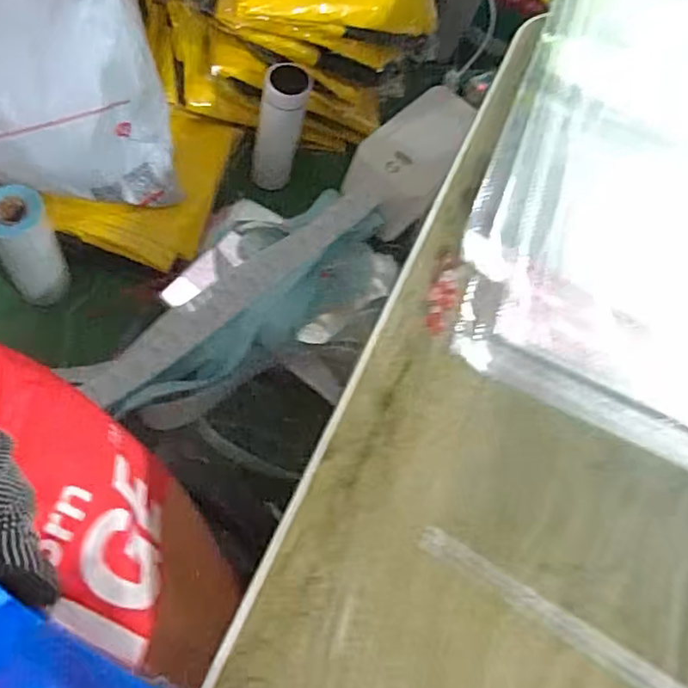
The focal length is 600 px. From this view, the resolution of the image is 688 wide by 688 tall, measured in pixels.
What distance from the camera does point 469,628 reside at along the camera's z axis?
0.372m

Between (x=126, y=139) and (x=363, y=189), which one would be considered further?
(x=363, y=189)

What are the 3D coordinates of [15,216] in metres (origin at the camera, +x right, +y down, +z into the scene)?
(-0.389, -0.150, 0.647)

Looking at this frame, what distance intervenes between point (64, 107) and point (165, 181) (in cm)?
18.4

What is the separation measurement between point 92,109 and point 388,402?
54.5 centimetres

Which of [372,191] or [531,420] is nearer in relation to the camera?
[531,420]

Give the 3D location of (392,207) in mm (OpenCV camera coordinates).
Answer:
(65, -199, 863)

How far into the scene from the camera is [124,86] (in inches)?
27.79

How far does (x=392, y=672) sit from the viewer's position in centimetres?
35.7

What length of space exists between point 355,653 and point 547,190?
34.1 centimetres

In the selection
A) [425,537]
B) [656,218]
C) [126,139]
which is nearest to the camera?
[425,537]

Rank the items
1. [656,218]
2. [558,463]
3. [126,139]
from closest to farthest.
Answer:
[558,463] < [656,218] < [126,139]

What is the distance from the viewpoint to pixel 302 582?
35.9cm

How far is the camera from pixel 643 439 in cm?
43.8

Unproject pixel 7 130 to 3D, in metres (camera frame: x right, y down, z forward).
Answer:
(-0.417, -0.264, 0.657)

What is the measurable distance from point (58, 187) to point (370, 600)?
25.35 inches

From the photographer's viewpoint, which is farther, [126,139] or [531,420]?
[126,139]

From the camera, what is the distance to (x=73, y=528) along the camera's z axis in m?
0.370

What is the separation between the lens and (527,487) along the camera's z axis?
16.17 inches

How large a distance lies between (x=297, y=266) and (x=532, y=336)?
1.473ft

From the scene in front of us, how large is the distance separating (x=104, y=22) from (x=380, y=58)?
39.5cm

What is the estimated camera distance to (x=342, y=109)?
939 mm

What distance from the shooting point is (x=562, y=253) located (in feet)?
1.538
